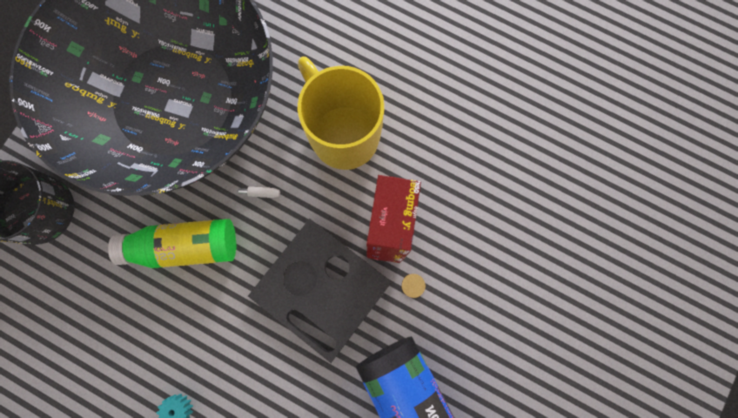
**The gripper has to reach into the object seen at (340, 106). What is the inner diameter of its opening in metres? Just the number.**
0.073

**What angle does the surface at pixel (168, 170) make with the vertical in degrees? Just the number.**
46

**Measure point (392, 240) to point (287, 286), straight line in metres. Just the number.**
0.163

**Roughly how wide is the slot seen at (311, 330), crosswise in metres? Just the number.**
0.015

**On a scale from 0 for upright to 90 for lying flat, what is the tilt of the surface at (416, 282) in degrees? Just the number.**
90

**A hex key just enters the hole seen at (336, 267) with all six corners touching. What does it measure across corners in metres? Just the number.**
0.025

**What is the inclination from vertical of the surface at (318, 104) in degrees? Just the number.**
2

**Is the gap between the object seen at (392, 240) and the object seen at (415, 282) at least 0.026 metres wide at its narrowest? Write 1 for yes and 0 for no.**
0

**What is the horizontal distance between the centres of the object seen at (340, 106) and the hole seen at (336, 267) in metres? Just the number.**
0.142

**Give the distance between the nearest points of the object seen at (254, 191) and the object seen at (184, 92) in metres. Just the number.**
0.039

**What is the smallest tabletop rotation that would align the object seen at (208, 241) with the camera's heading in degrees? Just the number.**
85

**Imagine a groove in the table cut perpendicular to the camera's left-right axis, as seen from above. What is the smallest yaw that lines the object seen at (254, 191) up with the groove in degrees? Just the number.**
87

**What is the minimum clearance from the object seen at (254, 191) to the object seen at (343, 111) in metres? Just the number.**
0.054

